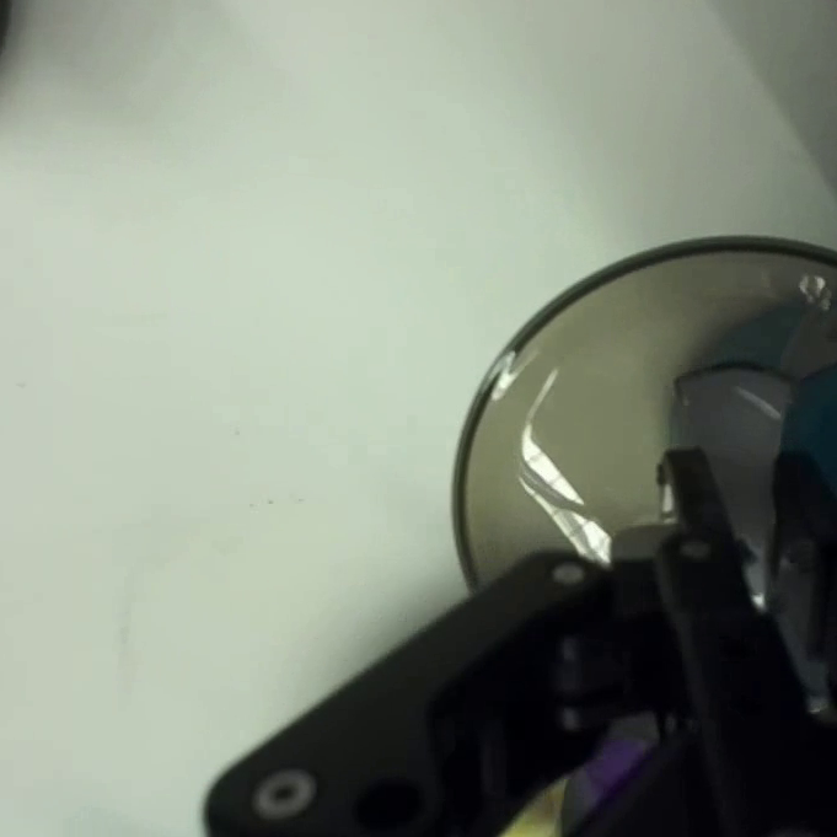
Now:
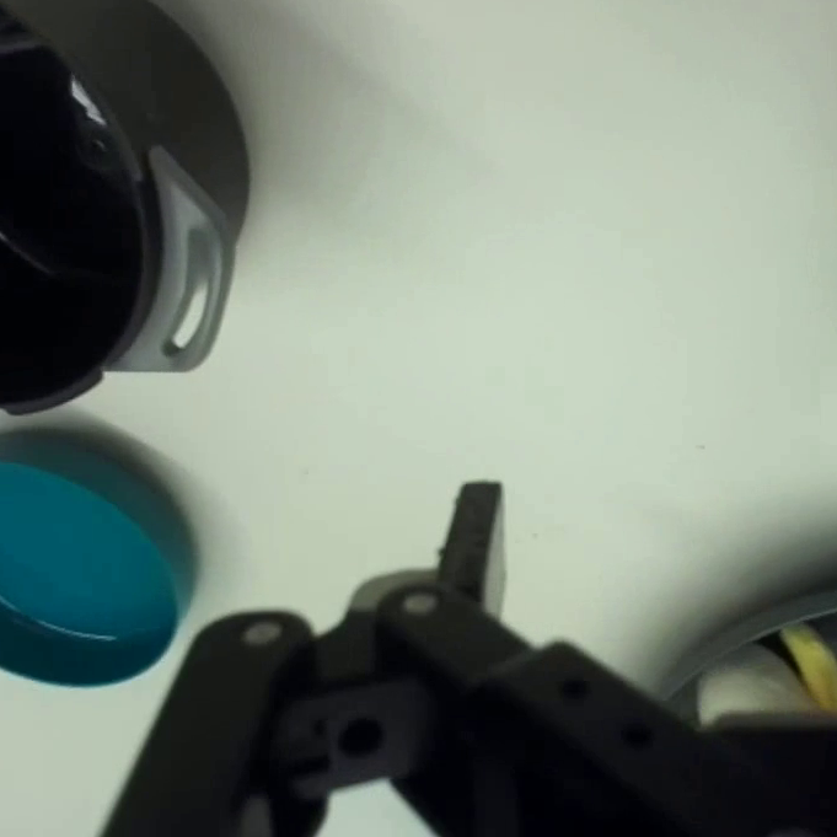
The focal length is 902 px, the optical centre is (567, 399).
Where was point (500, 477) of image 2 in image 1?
[241, 422]
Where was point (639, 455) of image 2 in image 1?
[393, 425]
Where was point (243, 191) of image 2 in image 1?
out of view
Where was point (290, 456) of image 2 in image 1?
[7, 355]
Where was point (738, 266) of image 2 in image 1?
[521, 241]
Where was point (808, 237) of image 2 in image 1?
[593, 226]
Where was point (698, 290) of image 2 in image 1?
[478, 258]
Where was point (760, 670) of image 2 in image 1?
hidden
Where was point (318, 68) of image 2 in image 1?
out of view
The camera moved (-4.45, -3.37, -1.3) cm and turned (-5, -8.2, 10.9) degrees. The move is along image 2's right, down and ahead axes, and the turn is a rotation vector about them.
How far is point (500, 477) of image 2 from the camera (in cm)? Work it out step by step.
Match in image 1: (241, 422)
Lens distortion: small
With the camera's turn undone = (241, 422) rotated by (5, 8.2, -10.9) degrees = (383, 391)
Shift in x = 383 - 500 = -117 px
Pixels from centre = 383 - 567 = -184 px
Depth = (focal length × move right - pixels from centre × move ahead) / shift = (902 × (-4.45) - (-184) × (-1.3)) / (-117) = (-4013.9 - 239.2) / (-117) = -4253.1 / (-117) = 36.4 cm
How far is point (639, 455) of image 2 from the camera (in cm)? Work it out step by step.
Match in image 1: (393, 425)
Lens distortion: small
With the camera's turn undone = (393, 425) rotated by (5, 8.2, -10.9) degrees = (524, 367)
Shift in x = 524 - 639 = -115 px
Pixels from centre = 524 - 567 = -43 px
Depth = (focal length × move right - pixels from centre × move ahead) / shift = (902 × (-4.45) - (-43) × (-1.3)) / (-115) = (-4013.9 - 55.9) / (-115) = -4069.8 / (-115) = 35.4 cm
